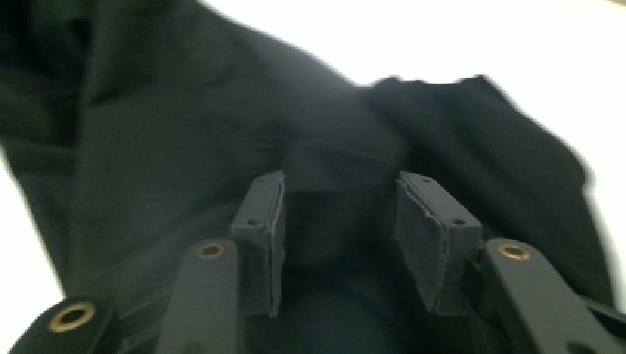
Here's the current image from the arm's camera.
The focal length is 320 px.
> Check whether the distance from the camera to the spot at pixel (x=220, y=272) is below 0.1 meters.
yes
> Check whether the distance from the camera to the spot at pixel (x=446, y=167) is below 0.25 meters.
yes
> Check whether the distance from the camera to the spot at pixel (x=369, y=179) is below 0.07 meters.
no
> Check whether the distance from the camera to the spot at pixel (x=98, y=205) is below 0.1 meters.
no
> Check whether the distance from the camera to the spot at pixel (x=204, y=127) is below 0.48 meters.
yes
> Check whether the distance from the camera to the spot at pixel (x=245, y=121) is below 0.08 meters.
no
